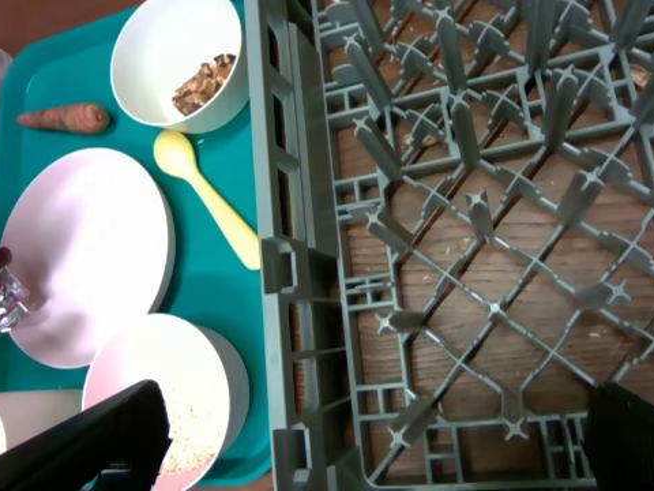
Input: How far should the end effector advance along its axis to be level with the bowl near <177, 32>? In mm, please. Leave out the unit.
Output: 339
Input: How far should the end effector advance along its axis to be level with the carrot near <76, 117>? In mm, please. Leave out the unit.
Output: 327
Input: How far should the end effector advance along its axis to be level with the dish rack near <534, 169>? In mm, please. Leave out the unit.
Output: 220
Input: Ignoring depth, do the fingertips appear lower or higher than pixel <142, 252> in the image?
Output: lower
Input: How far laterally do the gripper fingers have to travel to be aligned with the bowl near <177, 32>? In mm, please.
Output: left: 169
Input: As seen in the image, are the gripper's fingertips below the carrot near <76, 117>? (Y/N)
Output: Y
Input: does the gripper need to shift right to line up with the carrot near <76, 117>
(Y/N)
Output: N
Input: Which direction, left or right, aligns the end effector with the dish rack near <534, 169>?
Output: right
